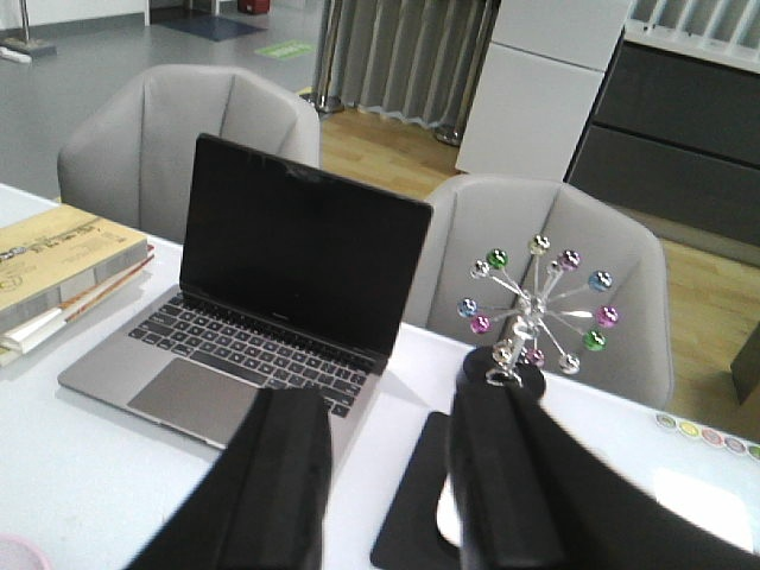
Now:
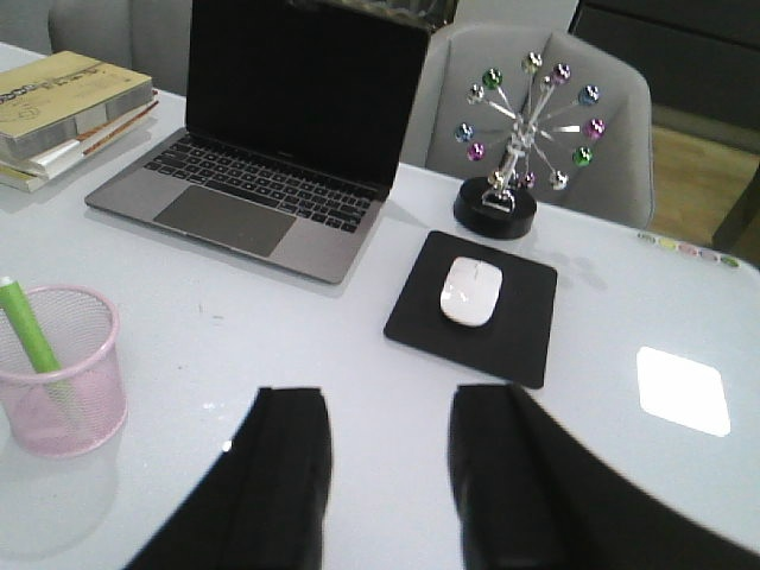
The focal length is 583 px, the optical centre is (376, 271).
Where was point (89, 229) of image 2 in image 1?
[56, 415]
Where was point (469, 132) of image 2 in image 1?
[473, 307]
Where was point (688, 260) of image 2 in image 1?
[714, 451]
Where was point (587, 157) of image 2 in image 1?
[600, 341]
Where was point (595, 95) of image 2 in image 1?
[607, 281]
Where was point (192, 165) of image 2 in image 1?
[180, 332]
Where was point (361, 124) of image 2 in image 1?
[359, 292]
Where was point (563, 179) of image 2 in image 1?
[574, 363]
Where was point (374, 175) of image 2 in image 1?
[372, 343]
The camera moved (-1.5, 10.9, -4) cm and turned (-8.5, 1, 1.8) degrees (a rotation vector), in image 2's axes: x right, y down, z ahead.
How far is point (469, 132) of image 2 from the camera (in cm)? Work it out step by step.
In image 1: (473, 307)
Lens distortion: small
With the camera's turn undone = (473, 307) rotated by (8.5, -1, -1.8) degrees = (462, 217)
Disparity in y = 217 - 132 = 85 px
Pixels from centre = 217 - 271 = -54 px
Depth = (focal length * move down - pixels from centre * move ahead) / disparity = (583 * 10.9 - (-54) * (-4)) / 85 = (6354.7 - 216) / 85 = 6138.7 / 85 = 72.2 cm
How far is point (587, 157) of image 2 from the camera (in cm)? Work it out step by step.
In image 1: (600, 341)
Lens distortion: small
With the camera's turn undone = (600, 341) rotated by (8.5, -1, -1.8) degrees = (588, 247)
Disparity in y = 247 - 157 = 90 px
Pixels from centre = 247 - 271 = -24 px
Depth = (focal length * move down - pixels from centre * move ahead) / disparity = (583 * 10.9 - (-24) * (-4)) / 90 = (6354.7 - 96) / 90 = 6258.7 / 90 = 69.5 cm
